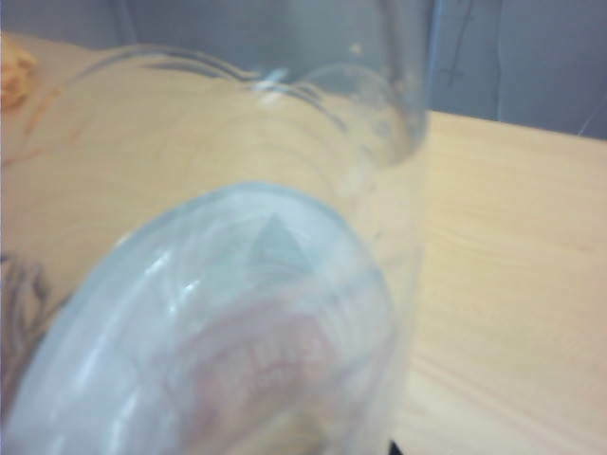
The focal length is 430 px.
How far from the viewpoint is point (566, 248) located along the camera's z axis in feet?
1.109

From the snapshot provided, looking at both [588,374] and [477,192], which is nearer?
[588,374]

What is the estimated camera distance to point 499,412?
0.243m

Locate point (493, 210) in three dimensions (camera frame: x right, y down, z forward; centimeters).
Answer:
(16.1, -1.3, 37.8)

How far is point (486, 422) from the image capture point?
9.42 inches

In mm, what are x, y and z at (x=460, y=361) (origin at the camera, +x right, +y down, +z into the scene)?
(94, 84, 269)

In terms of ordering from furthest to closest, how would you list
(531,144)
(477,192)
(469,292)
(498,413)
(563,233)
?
(531,144) > (477,192) > (563,233) > (469,292) > (498,413)

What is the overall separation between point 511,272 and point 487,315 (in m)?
0.048

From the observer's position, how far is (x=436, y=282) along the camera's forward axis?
319 millimetres

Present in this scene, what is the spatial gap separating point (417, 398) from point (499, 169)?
265 mm

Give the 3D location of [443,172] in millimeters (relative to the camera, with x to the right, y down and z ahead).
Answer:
(133, -54, 428)

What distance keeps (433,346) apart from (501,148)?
0.267 metres

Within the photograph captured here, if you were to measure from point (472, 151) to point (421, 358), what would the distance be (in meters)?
0.265

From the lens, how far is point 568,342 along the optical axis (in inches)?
10.81

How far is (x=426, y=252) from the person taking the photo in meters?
0.343

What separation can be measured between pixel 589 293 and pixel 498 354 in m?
0.090

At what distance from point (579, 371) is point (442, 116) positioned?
33.7cm

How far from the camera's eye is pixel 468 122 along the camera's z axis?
500 mm

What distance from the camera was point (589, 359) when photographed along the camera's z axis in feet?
0.867

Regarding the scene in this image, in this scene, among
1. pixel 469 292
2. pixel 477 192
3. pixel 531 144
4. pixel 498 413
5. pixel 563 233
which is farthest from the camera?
pixel 531 144

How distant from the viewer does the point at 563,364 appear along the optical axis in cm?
26.3

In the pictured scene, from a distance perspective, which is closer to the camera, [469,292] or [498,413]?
[498,413]

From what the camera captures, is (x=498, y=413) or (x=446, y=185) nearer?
(x=498, y=413)
